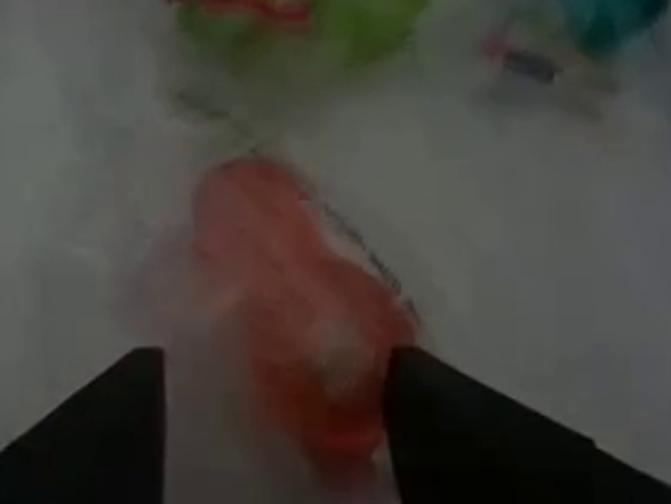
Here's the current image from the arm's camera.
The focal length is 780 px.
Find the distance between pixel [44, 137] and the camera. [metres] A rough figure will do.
approx. 0.12 m
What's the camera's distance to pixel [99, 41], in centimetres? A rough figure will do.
approx. 13 cm
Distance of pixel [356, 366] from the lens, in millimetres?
approx. 114 mm
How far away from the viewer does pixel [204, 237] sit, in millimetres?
approx. 121 mm
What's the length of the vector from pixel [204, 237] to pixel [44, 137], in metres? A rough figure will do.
approx. 0.03 m
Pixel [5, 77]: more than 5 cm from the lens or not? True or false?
true
